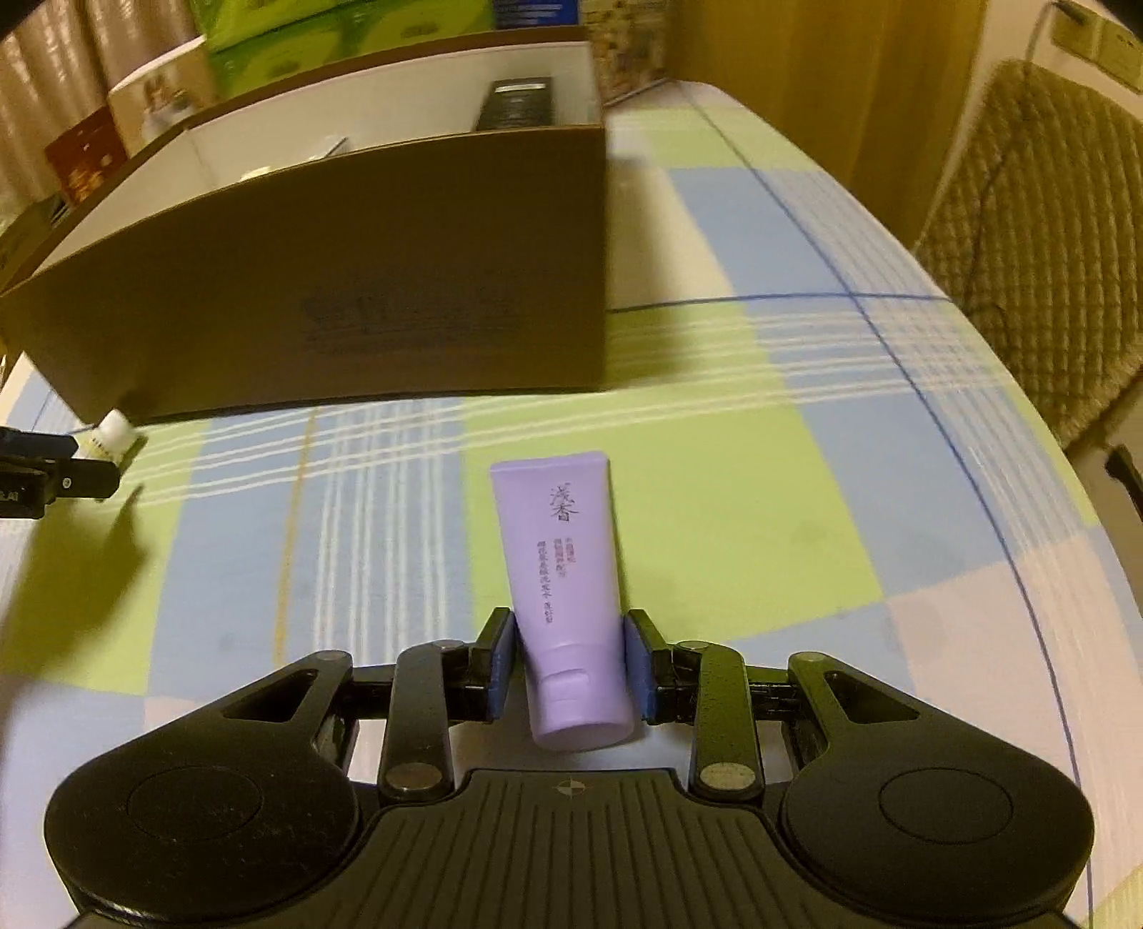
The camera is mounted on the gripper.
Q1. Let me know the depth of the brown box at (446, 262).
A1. 17.2 cm

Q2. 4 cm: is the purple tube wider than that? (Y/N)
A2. N

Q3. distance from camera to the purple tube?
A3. 15.4 cm

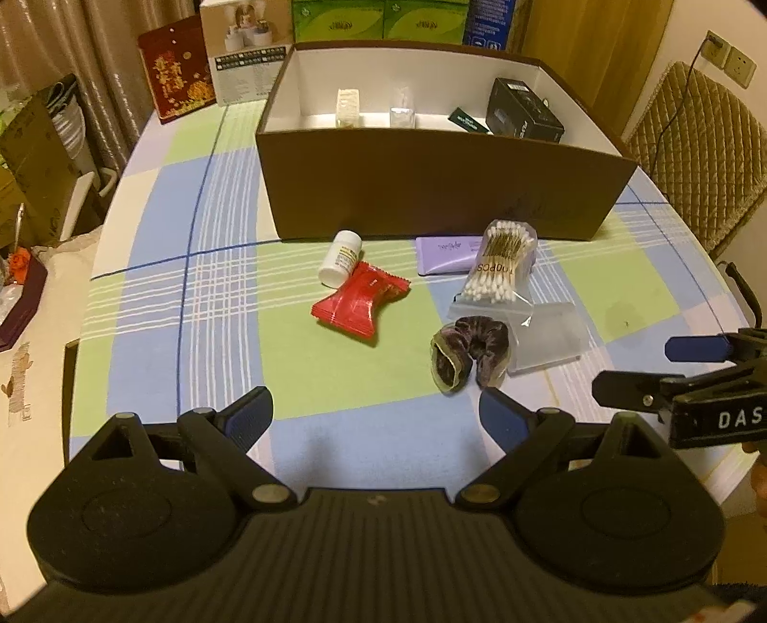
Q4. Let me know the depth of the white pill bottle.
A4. 28.8 cm

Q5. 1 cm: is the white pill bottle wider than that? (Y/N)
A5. Y

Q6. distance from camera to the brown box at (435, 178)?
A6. 27.5 cm

